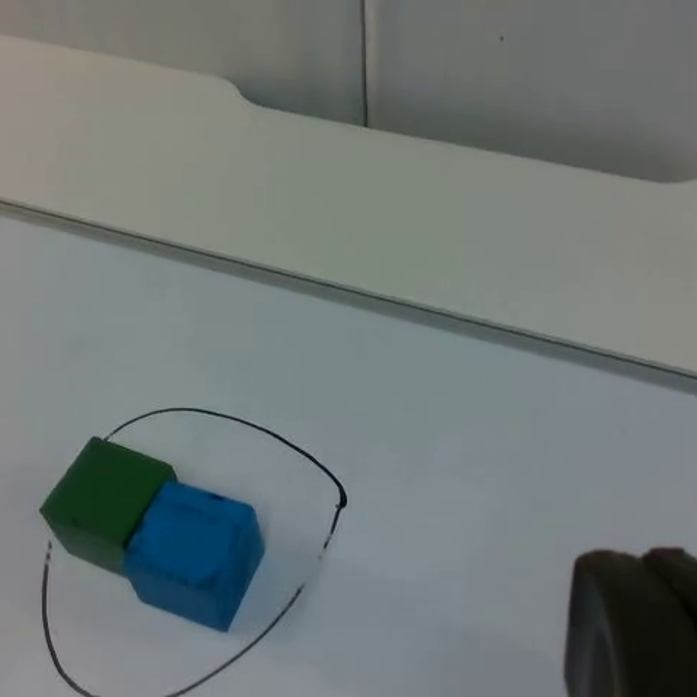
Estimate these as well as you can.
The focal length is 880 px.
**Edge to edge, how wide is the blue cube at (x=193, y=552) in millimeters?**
65 mm

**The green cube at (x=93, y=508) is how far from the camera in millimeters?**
442 mm

